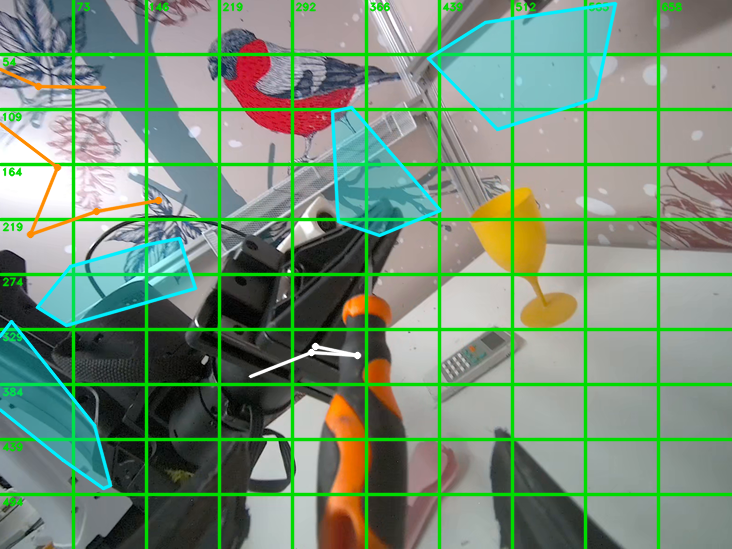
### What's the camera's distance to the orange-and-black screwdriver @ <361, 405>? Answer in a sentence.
Looking through the camera, the orange-and-black screwdriver @ <361, 405> is about 9.3 centimeters away.

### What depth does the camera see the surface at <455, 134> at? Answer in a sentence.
The camera sees the surface at <455, 134> at a depth of 71.5 centimeters.

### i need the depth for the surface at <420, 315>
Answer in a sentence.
Looking through the camera, the surface at <420, 315> is about 66.2 centimeters away.

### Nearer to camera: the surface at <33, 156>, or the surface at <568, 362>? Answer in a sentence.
Of the surface at <33, 156> and the surface at <568, 362>, nearest the camera position is the surface at <568, 362>.

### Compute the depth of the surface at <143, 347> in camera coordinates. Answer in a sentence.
The picture puts the surface at <143, 347> at a depth of 19.2 centimeters.

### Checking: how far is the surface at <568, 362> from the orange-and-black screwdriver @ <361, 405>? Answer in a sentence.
A straight line from the surface at <568, 362> to the orange-and-black screwdriver @ <361, 405> would be 35.9 centimeters long.

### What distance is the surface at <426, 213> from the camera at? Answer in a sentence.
In this image, the depth of the surface at <426, 213> is roughly 75.9 centimeters.

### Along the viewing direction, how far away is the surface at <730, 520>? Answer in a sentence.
The surface at <730, 520> sits 19.4 centimeters from the camera.

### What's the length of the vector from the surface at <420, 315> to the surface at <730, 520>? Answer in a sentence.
The surface at <730, 520> lies at a distance from the surface at <420, 315> of about 48.6 centimeters.

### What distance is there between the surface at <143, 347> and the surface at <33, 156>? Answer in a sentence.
The estimated distance from the surface at <33, 156> to the surface at <143, 347> is 64.9 centimeters.

